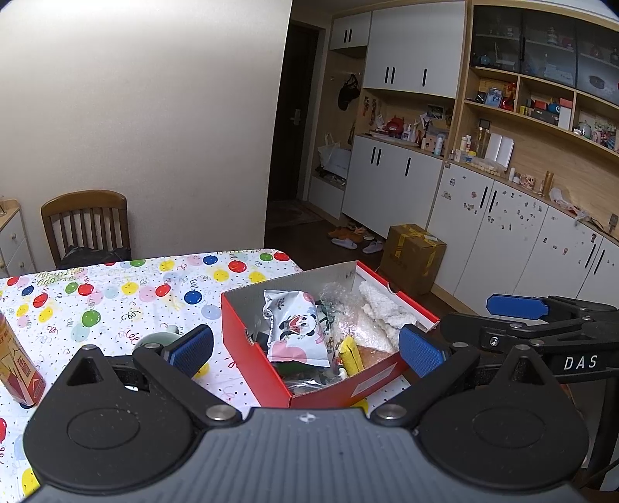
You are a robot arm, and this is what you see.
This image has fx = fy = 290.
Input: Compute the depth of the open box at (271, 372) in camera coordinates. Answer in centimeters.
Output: 30.8 cm
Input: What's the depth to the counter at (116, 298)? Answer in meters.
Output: 0.504 m
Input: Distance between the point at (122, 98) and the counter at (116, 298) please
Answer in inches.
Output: 35.7 in
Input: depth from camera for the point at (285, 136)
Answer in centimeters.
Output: 297.5 cm
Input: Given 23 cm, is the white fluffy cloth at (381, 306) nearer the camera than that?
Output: no
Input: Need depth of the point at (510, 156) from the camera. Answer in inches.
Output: 62.5 in
